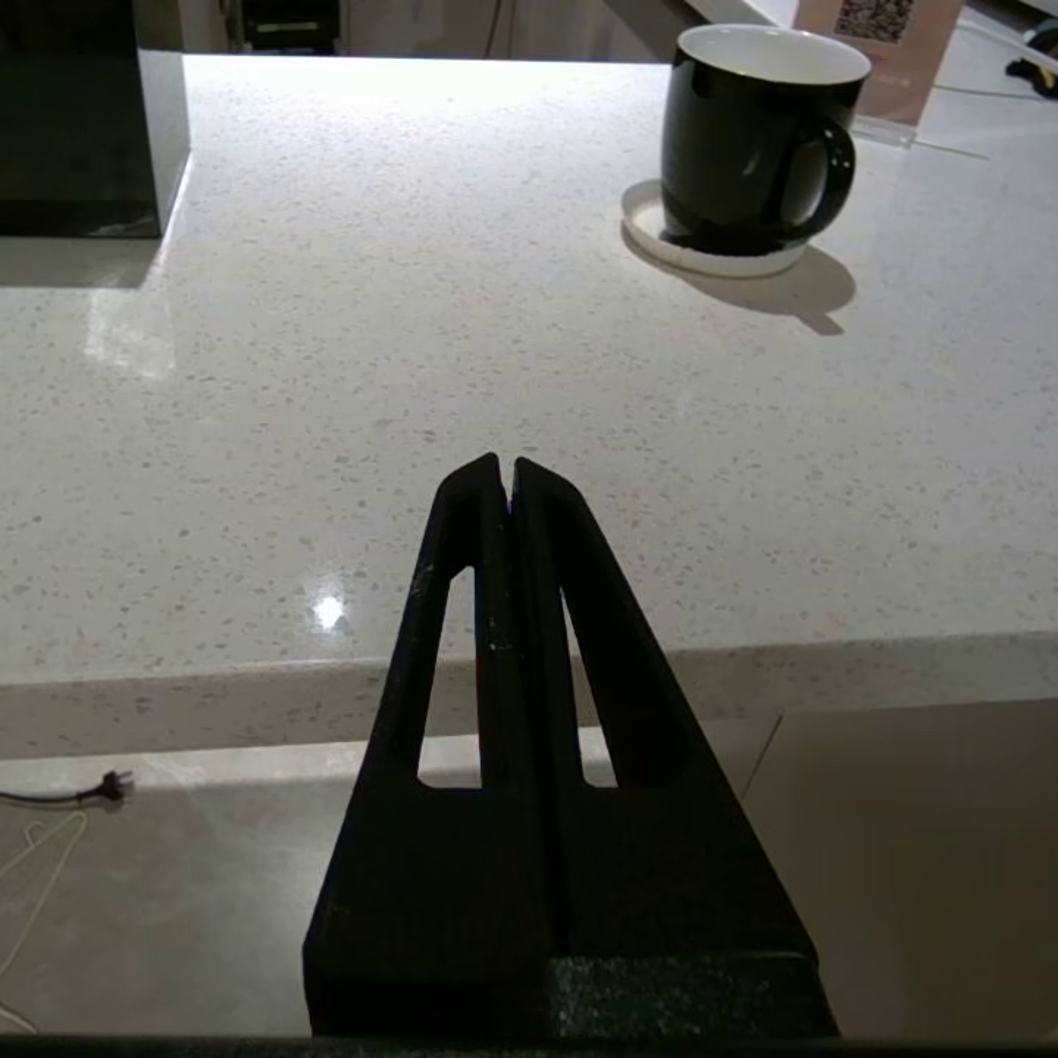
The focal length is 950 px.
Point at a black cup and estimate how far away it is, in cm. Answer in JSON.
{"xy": [766, 83], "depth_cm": 41.9}
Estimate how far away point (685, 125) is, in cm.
45.6
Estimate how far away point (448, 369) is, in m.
0.408
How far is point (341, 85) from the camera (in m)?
0.671
